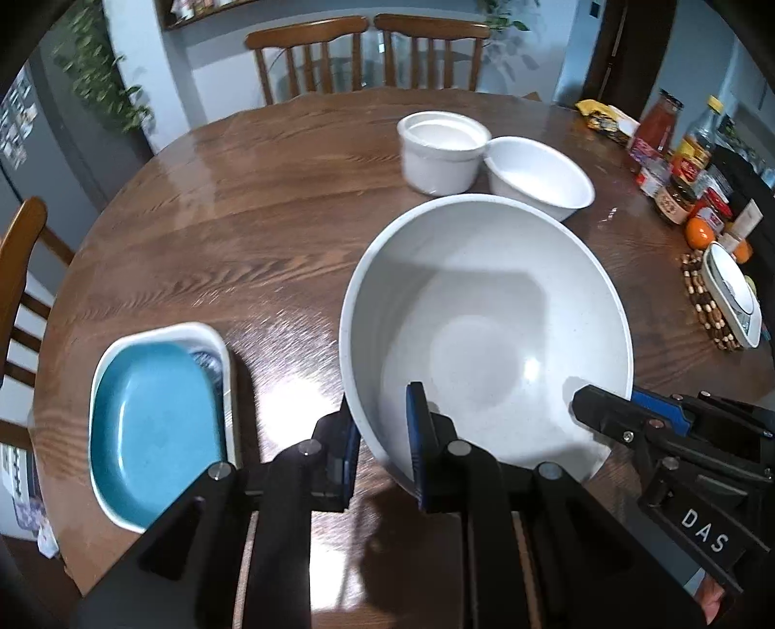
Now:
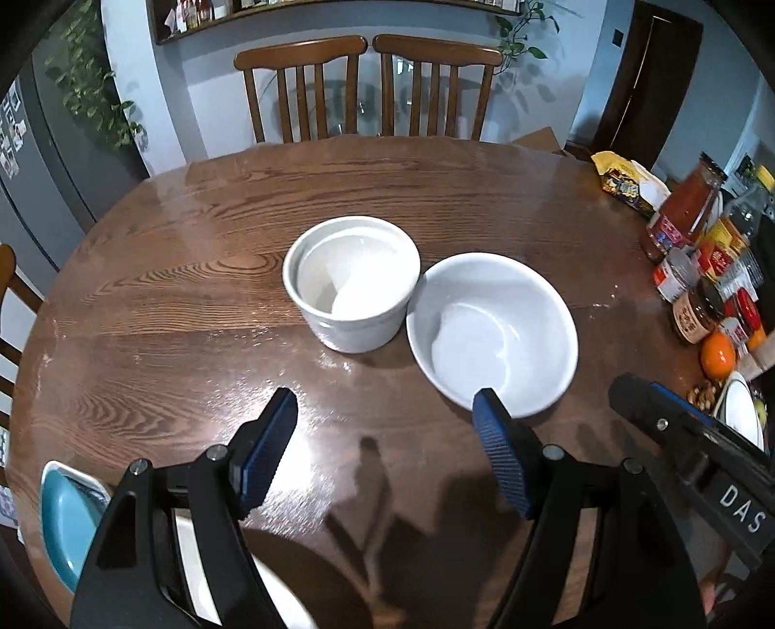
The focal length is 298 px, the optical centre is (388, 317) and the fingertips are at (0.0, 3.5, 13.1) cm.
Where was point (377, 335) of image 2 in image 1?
[459, 176]
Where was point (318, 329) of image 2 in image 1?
[408, 154]
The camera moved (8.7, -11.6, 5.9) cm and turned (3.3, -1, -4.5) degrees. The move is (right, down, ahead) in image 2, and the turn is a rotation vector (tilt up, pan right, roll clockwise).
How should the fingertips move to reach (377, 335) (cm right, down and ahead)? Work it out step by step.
In image 1: (459, 176)
Lens distortion: too large to triangulate
Depth by eye ≈ 18.7 cm
Right of the camera = (x - centre x) × depth / focal length = (377 - 388) × 18.7 / 298 = -0.7 cm
Down from the camera = (y - centre y) × depth / focal length = (335 - 317) × 18.7 / 298 = 1.1 cm
Offset = (right, down, depth) - fingertips = (-0.7, 1.1, 18.7) - (0.0, 3.5, 13.1) = (-0.7, -2.4, 5.6) cm
Between the fingers? no
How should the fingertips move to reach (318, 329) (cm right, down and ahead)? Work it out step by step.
In image 1: (408, 154)
Lens distortion: too large to triangulate
Depth by eye ≈ 18.1 cm
Right of the camera ≈ -4.4 cm
Down from the camera ≈ 0.7 cm
Offset = (right, down, depth) - fingertips = (-4.4, 0.7, 18.1) - (0.0, 3.5, 13.1) = (-4.4, -2.8, 5.0) cm
Between the fingers? no
